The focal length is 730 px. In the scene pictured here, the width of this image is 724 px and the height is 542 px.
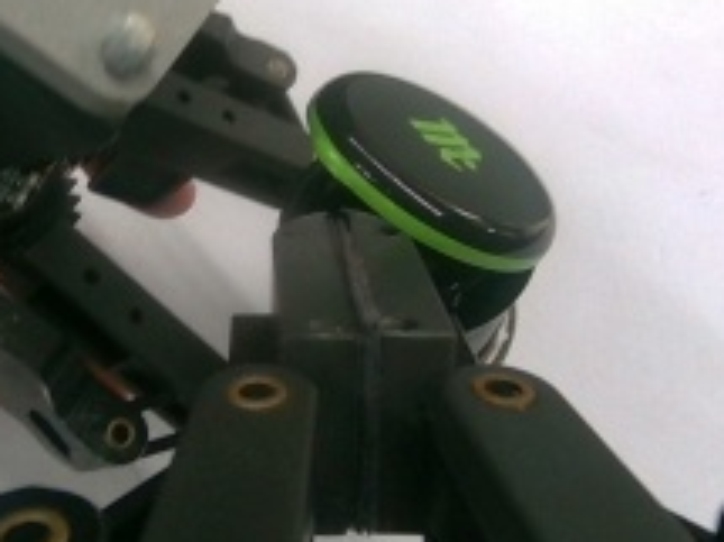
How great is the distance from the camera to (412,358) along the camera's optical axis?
94 mm

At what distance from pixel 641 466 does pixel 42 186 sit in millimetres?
172

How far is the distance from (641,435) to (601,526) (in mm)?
151

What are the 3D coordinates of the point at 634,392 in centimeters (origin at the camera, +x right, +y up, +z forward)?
(7.4, -3.3, 21.4)

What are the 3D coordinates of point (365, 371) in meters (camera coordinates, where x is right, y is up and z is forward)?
(0.000, -0.013, 0.094)

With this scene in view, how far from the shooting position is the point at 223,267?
236 mm

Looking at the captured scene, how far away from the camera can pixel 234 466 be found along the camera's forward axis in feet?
0.24

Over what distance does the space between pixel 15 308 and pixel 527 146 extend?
0.20m

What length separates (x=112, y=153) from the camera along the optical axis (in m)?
0.14

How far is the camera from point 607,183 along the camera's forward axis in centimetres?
25.0

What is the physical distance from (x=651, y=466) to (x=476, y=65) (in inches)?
6.03

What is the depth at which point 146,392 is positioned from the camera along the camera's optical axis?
101 millimetres

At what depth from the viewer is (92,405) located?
93mm

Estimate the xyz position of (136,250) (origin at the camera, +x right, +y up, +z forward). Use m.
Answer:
(-0.076, 0.007, 0.239)

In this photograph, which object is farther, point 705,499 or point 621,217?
point 621,217

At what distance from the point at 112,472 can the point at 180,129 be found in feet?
0.37

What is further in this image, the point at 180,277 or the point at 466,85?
the point at 466,85

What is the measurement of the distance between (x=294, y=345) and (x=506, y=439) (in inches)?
1.10

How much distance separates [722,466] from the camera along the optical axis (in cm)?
20.4

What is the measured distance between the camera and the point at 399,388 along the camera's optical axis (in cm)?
9.4

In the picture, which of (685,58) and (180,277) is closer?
(180,277)

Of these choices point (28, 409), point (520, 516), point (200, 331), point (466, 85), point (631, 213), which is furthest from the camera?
point (466, 85)

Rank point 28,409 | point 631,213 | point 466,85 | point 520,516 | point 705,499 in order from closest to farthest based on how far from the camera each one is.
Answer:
1. point 520,516
2. point 28,409
3. point 705,499
4. point 631,213
5. point 466,85
